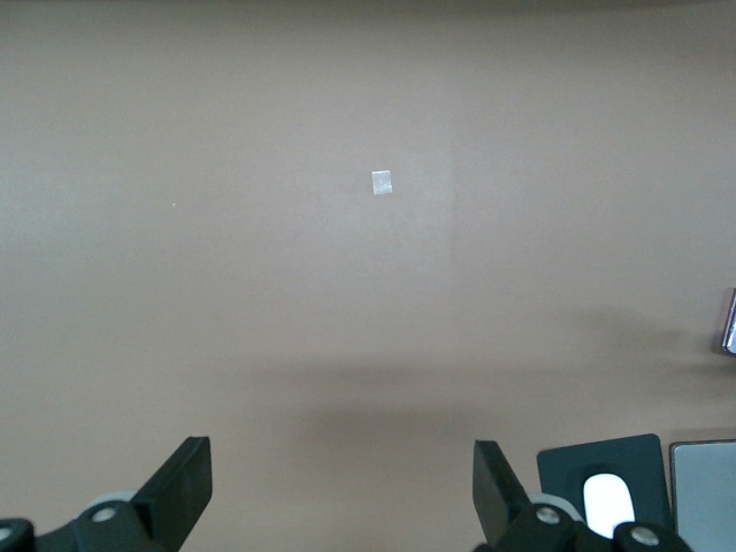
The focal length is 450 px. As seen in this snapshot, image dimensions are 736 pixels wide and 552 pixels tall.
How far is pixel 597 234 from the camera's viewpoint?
57.2 centimetres

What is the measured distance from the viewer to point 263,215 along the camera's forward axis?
1.936 ft

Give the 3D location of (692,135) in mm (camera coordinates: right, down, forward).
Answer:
(408, -185, 561)

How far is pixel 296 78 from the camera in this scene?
0.579 meters

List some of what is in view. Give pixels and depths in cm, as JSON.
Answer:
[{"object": "mouse", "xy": [607, 503], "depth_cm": 56.8}]

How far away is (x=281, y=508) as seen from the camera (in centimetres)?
60.5

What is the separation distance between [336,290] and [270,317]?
0.095 metres

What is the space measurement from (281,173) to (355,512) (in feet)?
1.530

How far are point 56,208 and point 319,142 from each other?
14.53 inches

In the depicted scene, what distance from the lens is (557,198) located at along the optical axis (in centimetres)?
57.3

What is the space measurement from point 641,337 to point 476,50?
42.8cm

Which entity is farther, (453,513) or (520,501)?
(453,513)

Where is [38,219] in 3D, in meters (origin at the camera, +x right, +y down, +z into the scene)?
(-0.454, -0.084, 0.602)

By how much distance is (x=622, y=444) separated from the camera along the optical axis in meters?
0.580

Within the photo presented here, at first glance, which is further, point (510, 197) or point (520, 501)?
point (510, 197)

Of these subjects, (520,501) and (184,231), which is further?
(184,231)

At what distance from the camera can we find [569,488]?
0.584m

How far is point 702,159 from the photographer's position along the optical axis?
562 mm
